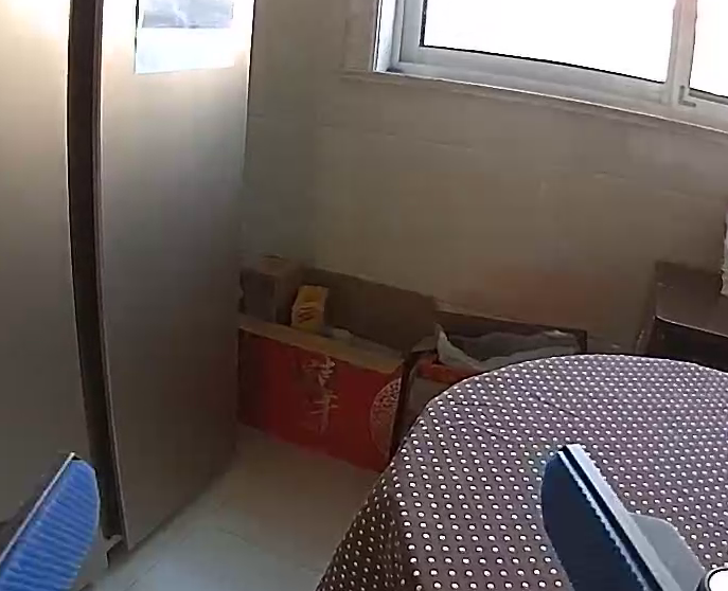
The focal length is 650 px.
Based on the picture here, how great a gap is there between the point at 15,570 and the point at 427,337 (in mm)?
1494

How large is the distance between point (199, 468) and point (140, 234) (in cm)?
60.3

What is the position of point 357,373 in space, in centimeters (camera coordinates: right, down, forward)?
(-1.4, 17.8, 150.0)

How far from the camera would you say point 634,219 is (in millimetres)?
1364

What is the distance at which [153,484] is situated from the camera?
122.1 cm

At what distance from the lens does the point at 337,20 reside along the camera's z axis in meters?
1.484

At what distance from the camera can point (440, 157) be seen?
149.8 centimetres

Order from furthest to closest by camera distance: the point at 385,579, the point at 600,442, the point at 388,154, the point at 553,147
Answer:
1. the point at 388,154
2. the point at 553,147
3. the point at 600,442
4. the point at 385,579

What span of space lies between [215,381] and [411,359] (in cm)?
43.1

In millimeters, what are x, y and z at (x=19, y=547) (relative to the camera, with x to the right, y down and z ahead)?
(-52, 39, 86)

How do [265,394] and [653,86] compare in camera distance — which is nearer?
[653,86]

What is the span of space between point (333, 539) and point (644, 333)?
0.777 m

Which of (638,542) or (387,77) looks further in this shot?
(387,77)

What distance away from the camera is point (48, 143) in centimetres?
79.1

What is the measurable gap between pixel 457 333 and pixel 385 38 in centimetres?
71.3

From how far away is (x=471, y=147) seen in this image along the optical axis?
4.796 ft

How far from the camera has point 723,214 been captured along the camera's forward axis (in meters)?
1.279

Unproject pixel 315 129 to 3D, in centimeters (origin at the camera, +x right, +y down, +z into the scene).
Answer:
(-11.8, -41.2, 159.5)

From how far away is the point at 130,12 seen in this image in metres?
0.858

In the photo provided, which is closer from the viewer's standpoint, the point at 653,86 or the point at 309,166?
the point at 653,86

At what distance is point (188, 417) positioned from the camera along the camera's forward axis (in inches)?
50.73

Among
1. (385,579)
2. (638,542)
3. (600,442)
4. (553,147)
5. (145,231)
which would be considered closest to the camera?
(638,542)

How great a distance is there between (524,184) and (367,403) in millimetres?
617
